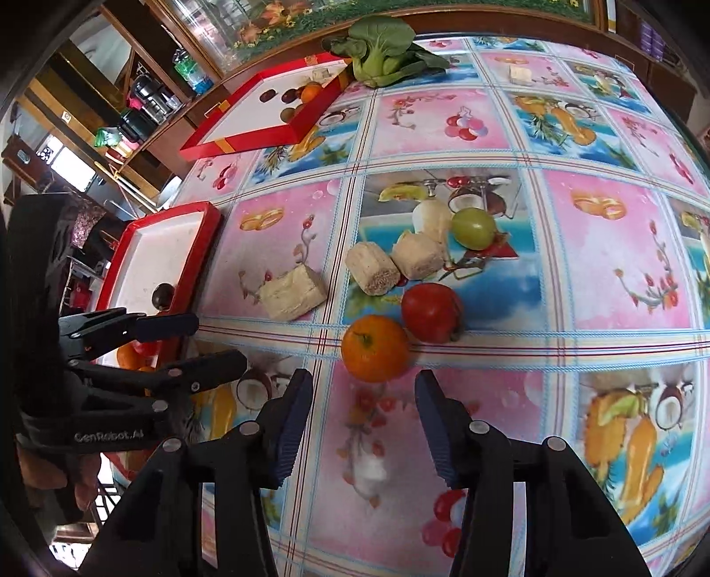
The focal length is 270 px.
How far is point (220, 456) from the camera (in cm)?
5.9
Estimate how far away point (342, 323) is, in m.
0.171
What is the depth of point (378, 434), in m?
0.139
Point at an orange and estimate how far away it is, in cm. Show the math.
Position in the image: (375, 349)
Endpoints: (368, 315), (383, 383)
Size in the image = sqrt((383 - 368)^2 + (383 - 315)^2) = 70 px
Real size ≈ 3.5 cm
Distance from the camera = focal length * real size / size in the image = 270 * 3.5 / 70 = 13.5 cm
